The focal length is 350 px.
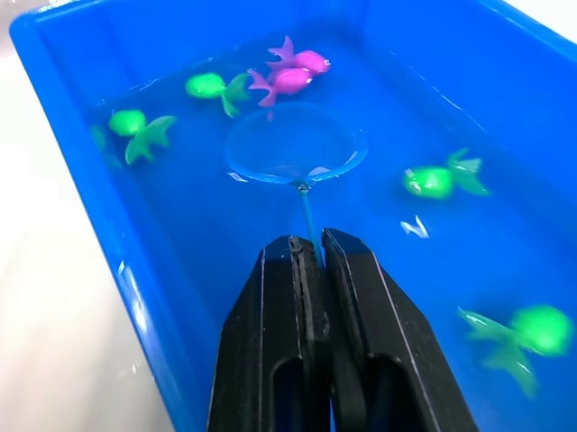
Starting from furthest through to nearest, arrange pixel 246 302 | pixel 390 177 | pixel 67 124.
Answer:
pixel 390 177 > pixel 67 124 > pixel 246 302

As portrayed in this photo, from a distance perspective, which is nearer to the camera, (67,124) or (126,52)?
(67,124)

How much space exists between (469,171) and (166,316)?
0.17 meters

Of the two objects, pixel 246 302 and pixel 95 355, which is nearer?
pixel 246 302

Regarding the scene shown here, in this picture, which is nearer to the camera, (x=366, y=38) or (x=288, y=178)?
(x=288, y=178)

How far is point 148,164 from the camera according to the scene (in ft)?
0.64

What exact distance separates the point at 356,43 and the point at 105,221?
200 millimetres

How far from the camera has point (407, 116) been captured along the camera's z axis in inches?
8.28

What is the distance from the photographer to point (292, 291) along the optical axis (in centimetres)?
6.6

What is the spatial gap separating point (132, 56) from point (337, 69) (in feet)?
0.41

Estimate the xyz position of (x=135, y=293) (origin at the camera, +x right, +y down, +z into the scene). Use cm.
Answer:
(-4.3, 2.3, 9.9)

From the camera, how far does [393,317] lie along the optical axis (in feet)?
0.20

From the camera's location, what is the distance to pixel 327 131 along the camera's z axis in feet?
0.66

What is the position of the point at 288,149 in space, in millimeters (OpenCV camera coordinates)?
(0, -34, 193)

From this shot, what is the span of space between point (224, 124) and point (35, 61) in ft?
0.30

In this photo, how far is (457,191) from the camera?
0.19 metres

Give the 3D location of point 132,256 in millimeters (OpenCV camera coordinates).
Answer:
(-47, 13, 106)

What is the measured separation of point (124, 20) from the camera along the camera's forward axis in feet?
0.60

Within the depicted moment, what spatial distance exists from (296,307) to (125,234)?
0.07 metres

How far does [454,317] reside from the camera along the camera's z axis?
0.15m

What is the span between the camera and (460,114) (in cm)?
19.0

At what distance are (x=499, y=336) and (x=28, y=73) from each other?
0.750 ft

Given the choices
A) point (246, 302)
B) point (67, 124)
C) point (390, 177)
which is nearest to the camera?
point (246, 302)
